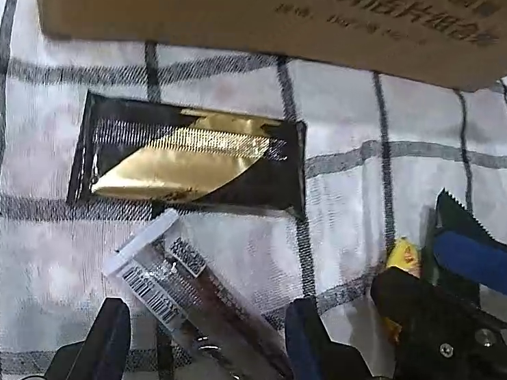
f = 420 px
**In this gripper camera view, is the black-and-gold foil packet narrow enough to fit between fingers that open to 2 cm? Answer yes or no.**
no

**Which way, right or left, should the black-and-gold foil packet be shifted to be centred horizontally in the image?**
right

